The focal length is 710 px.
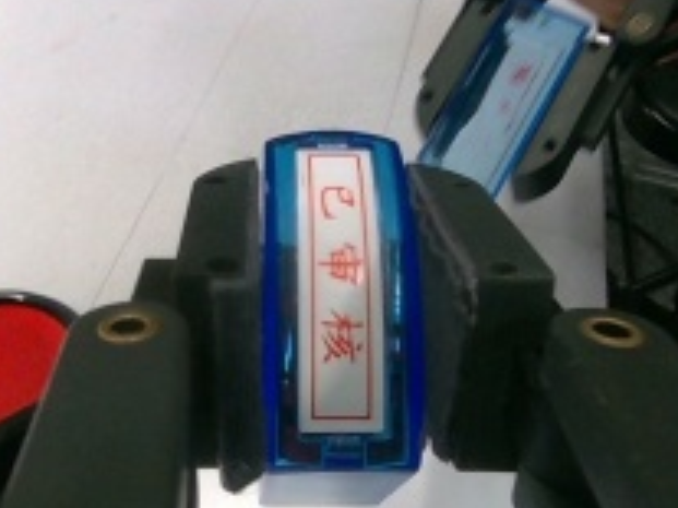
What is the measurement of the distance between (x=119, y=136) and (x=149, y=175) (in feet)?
0.10

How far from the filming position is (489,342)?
3.42 inches

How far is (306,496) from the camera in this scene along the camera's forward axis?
107 millimetres

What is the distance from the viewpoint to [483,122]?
0.19 metres

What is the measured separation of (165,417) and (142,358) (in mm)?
10

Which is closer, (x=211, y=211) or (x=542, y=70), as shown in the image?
(x=211, y=211)

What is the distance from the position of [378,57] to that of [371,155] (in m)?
0.30

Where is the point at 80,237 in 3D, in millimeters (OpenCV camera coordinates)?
(-107, -7, 288)

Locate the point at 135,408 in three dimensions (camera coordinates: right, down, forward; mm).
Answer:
(-19, 14, 65)

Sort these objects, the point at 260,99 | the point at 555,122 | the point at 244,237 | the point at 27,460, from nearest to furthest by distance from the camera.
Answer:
the point at 27,460 → the point at 244,237 → the point at 555,122 → the point at 260,99

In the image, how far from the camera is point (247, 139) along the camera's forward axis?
341 mm

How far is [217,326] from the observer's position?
85 mm

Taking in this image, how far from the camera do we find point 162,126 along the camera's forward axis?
338mm

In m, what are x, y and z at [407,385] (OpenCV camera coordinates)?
(0.009, 0.018, 0.099)

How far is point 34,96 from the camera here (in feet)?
1.11

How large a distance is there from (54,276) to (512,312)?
0.23 m

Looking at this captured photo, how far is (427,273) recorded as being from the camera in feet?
0.33

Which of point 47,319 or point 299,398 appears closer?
point 299,398

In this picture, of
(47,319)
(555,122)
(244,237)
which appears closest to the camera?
(244,237)

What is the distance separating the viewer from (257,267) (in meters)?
0.09

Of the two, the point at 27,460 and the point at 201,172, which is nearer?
the point at 27,460

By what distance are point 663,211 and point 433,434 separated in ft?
3.97

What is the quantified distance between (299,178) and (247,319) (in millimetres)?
29
